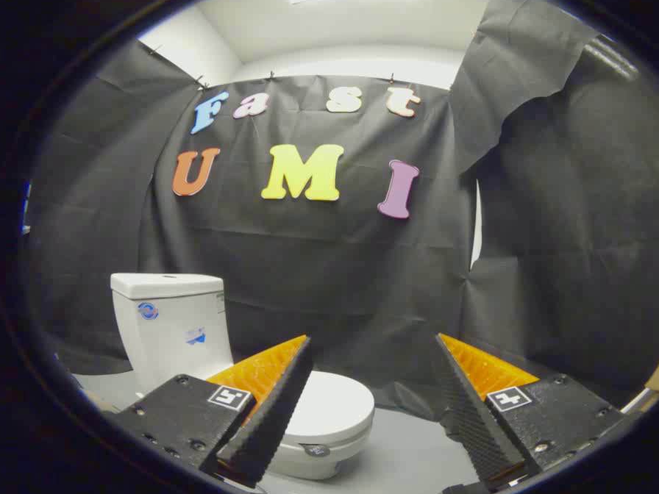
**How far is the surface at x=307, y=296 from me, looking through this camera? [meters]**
1.181 m

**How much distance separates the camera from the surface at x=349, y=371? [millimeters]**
1138 mm

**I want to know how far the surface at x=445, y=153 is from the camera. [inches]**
39.1 in

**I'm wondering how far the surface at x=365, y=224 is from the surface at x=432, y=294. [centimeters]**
49.6 cm

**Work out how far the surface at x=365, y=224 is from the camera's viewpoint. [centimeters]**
112.1 cm

